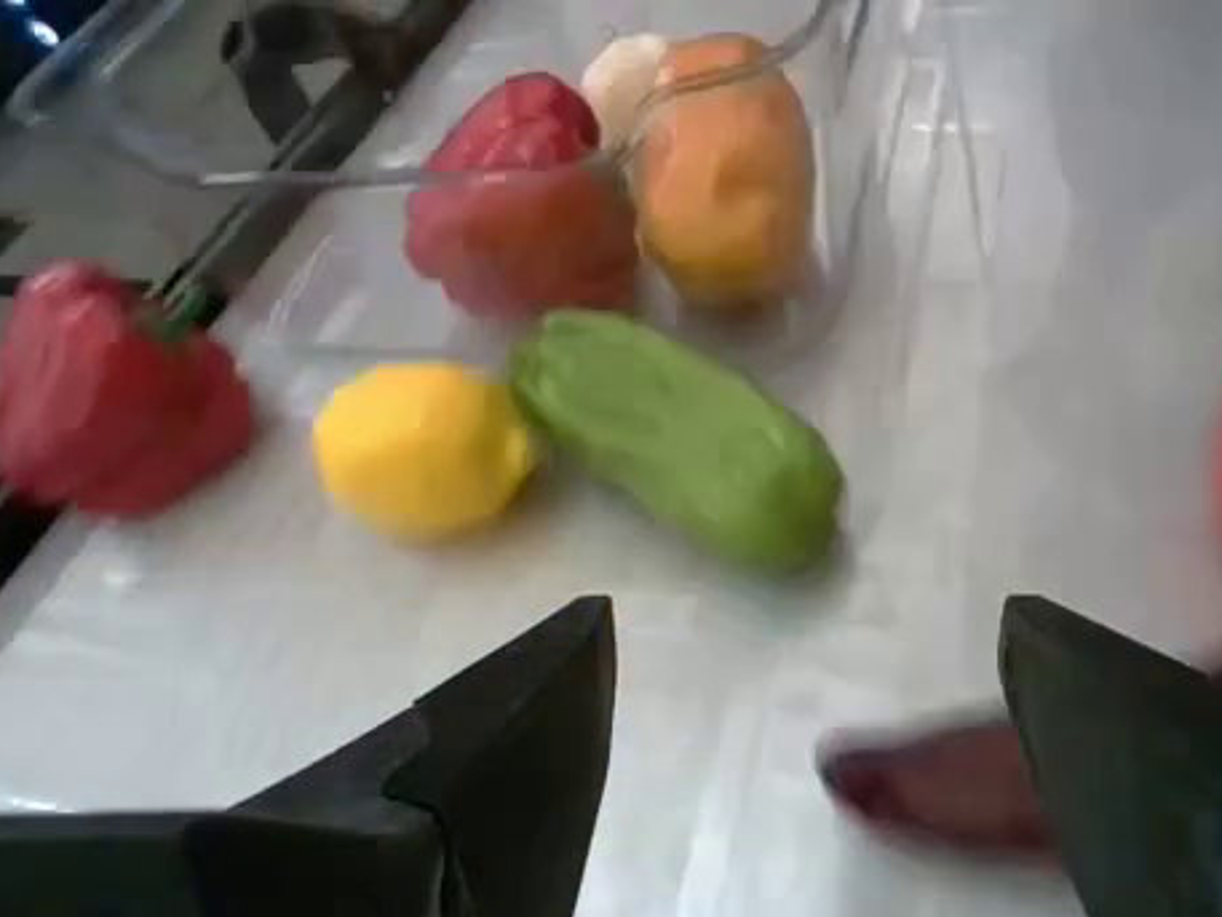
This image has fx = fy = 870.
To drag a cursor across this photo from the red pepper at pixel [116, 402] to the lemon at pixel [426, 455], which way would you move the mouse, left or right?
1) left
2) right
2
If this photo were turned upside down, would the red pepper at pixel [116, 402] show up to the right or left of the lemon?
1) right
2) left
1
